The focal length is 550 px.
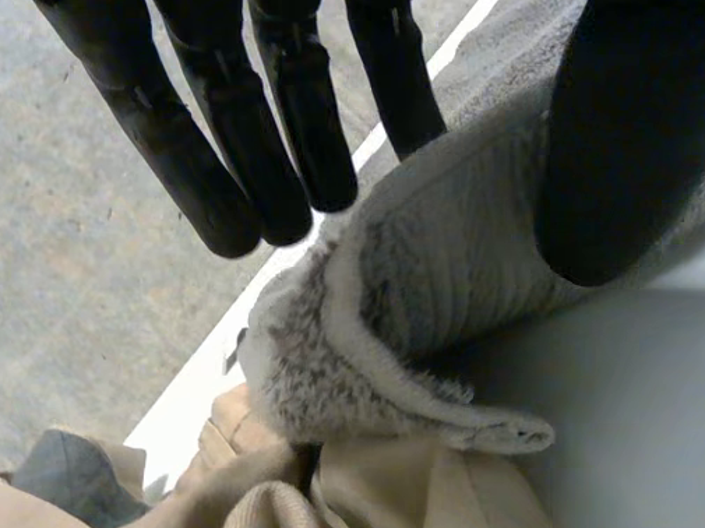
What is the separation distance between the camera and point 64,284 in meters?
0.538

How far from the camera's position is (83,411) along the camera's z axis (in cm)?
54.8

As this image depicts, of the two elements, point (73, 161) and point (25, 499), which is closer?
point (25, 499)

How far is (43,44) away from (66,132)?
0.273 feet

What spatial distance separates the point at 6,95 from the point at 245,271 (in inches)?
10.80

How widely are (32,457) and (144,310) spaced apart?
316 millimetres

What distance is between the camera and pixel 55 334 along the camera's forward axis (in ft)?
1.761

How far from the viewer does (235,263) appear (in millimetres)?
593

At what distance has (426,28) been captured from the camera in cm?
66.2

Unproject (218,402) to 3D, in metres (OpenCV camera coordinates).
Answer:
(-0.063, 0.066, 0.260)

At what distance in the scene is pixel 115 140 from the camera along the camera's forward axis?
550mm

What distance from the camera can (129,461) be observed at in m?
0.297

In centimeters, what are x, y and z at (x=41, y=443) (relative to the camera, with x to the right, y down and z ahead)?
(-14.7, 8.5, 26.2)

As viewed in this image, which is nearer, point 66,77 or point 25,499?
point 25,499

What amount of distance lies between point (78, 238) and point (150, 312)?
0.323 feet

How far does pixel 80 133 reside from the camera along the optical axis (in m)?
0.540

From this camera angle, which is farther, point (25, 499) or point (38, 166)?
point (38, 166)
